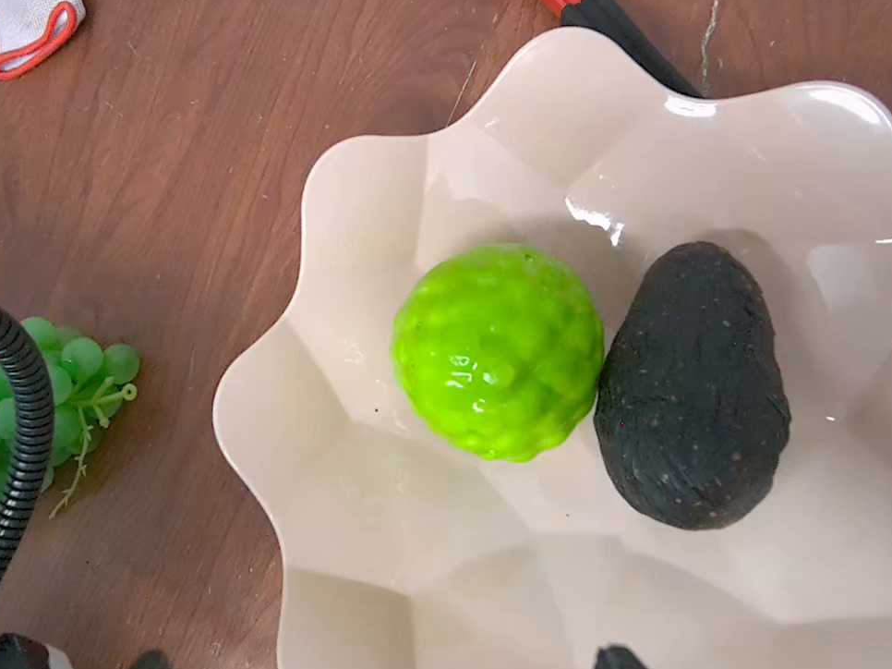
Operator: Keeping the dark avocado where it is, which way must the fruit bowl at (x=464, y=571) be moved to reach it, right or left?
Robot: Right
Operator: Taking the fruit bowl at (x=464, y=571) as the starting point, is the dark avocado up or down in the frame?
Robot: Up
